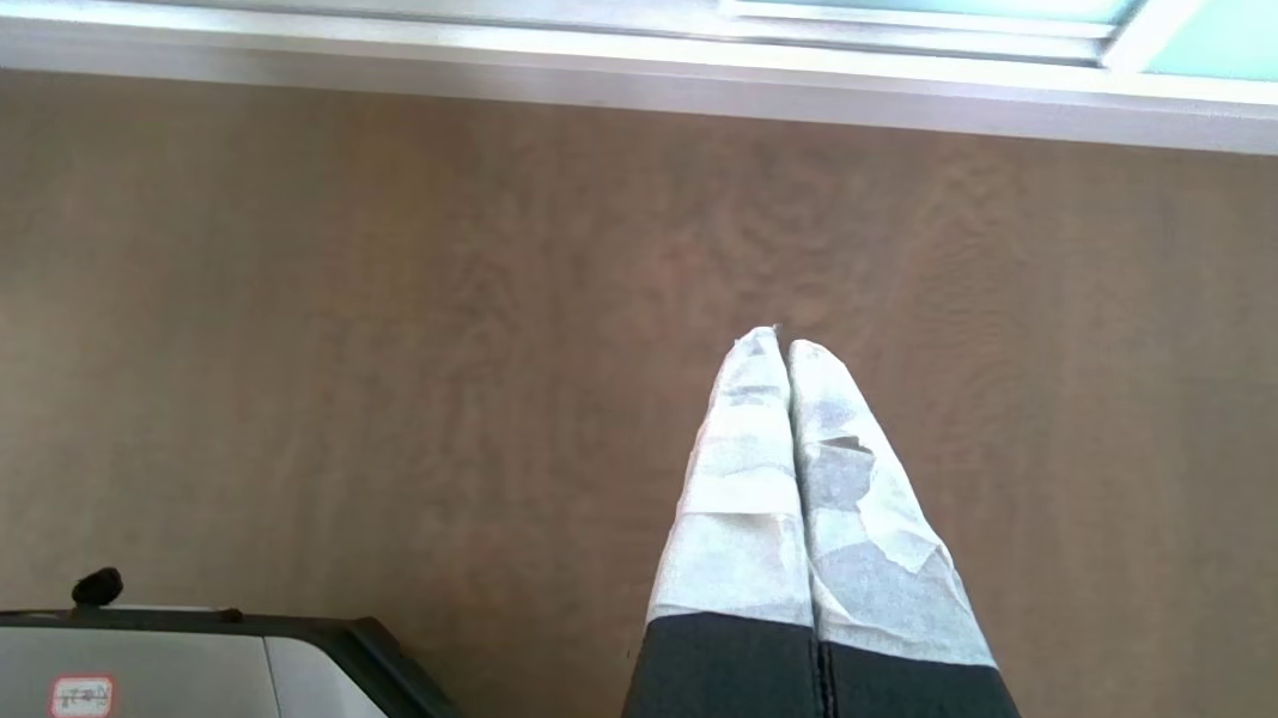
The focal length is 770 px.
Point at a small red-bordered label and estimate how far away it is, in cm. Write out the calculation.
Pixel: (84, 695)
Opposite edges: (49, 698), (114, 698)
Size in pixels = 114 - 49 = 65 px
True size ≈ 3.2 cm
Depth = focal length * true size / size in pixels = 770 * 3.2 / 65 = 37.9 cm
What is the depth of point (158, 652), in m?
0.399
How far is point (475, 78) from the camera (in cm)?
69.3
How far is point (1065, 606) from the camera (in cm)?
64.6
